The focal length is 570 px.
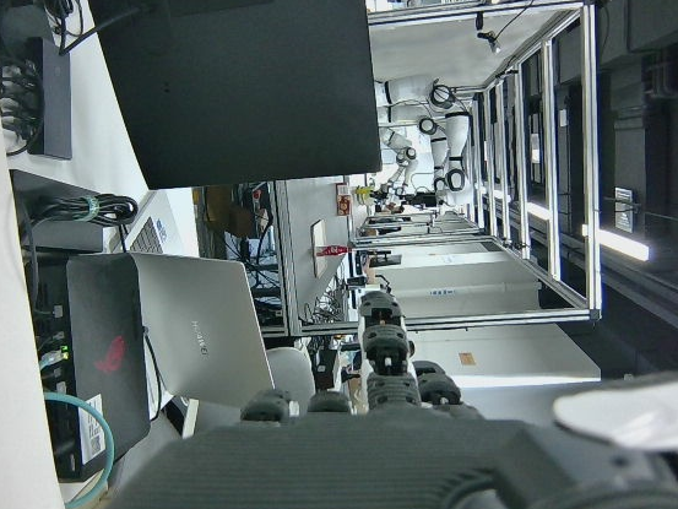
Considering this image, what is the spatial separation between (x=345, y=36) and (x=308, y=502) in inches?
23.93

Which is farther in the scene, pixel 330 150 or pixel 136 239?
pixel 136 239

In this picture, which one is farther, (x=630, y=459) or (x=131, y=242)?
(x=131, y=242)

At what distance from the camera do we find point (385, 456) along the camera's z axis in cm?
8.8

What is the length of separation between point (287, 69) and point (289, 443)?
0.608 metres

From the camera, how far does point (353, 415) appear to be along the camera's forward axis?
0.104m

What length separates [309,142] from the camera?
69.2 cm

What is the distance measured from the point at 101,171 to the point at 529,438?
82.8 cm

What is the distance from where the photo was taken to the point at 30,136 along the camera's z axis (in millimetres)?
646

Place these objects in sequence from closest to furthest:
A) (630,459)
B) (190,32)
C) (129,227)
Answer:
(630,459) → (190,32) → (129,227)

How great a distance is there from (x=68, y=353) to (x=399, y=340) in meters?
0.558

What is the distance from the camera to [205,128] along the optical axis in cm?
70.0

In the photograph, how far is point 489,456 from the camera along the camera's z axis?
0.087 m

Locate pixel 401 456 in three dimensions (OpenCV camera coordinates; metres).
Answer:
(0.010, 0.031, 0.088)

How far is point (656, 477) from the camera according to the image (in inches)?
2.83

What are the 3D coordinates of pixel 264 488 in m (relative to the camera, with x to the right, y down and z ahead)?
(-0.011, 0.035, 0.085)

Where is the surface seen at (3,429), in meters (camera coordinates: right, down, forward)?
(-0.297, 0.155, 0.495)

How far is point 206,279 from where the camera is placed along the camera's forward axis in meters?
0.816

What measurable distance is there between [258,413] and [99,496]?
66.7 cm

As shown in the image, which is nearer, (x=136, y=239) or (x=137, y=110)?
(x=137, y=110)

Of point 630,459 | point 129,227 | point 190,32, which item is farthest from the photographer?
point 129,227

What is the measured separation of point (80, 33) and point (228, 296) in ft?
1.328

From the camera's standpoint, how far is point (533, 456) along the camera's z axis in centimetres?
7.5
